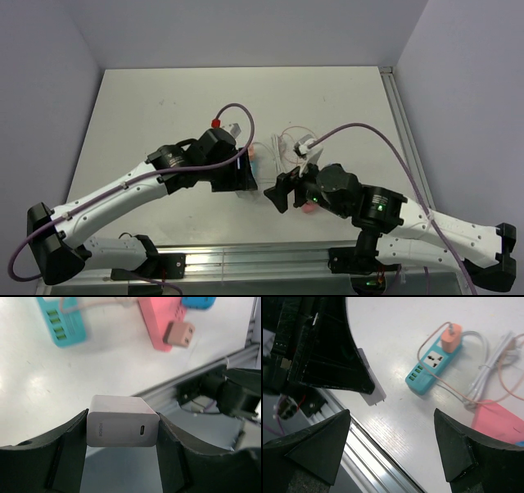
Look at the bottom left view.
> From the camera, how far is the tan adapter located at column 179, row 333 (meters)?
0.282
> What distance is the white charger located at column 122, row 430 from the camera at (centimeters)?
11.8
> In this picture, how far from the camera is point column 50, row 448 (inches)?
2.9
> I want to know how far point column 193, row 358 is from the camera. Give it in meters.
0.424
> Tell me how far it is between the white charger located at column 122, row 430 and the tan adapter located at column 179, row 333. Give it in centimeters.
23.2
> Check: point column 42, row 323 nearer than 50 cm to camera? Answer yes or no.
Yes.
